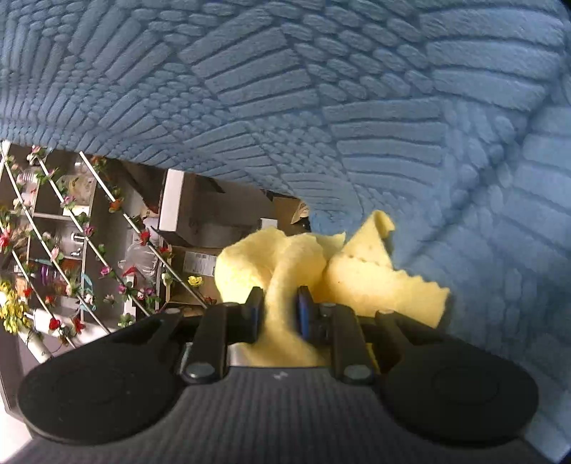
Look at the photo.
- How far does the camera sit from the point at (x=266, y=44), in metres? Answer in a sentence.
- From the lens, the point at (x=266, y=44) is about 0.091 m away.
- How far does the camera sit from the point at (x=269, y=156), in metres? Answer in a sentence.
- From the lens, the point at (x=269, y=156) is about 0.181 m away.
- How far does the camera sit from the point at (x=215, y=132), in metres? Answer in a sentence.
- From the lens, the point at (x=215, y=132) is about 0.165 m away.
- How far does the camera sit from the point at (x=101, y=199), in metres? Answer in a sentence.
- From the lens, the point at (x=101, y=199) is about 1.149 m away.
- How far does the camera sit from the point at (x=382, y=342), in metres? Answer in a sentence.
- From the lens, the point at (x=382, y=342) is about 0.074 m away.
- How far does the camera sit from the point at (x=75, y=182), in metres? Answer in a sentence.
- From the lens, the point at (x=75, y=182) is about 1.051 m away.
